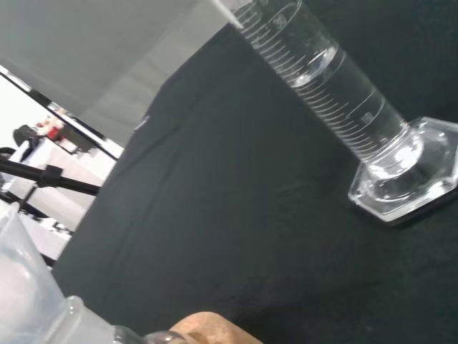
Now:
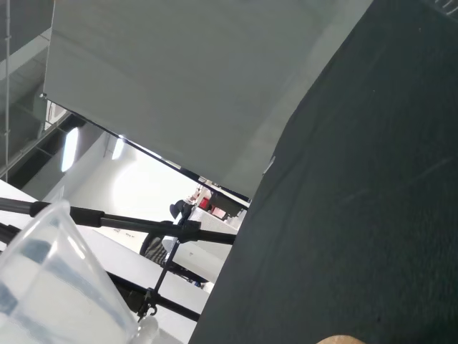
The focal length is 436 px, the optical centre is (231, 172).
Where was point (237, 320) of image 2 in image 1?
[99, 275]
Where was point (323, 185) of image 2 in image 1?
[197, 167]
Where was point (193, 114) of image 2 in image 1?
[59, 42]
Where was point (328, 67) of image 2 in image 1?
[212, 42]
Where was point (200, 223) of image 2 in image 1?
[61, 169]
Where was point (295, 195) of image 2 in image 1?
[169, 167]
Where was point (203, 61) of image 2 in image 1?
out of view
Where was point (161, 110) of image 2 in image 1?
[22, 28]
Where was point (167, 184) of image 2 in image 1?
[10, 105]
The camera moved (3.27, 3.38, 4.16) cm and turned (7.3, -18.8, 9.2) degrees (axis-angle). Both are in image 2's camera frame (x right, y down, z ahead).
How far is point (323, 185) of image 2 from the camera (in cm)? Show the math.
Match in image 1: (197, 167)
Lens distortion: small
Without the rotation = (197, 167) rotated by (-7.3, 18.8, -9.2) degrees = (347, 218)
Parallax in y = 218 - 185 = 33 px
Pixels from centre = 218 - 172 = 46 px
Depth = (focal length * move down - pixels from centre * move ahead) / parallax = (436 * 3.38 - 46 * 4.16) / 33 = (1473.68 - 191.36) / 33 = 1282.32 / 33 = 38.9 cm
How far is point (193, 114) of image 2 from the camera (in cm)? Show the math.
Match in image 1: (59, 42)
Lens distortion: small
Without the rotation = (59, 42) rotated by (-7.3, 18.8, -9.2) degrees = (200, 123)
Parallax in y = 123 - 114 = 9 px, too small to triangulate
Depth ≈ 177.5 cm
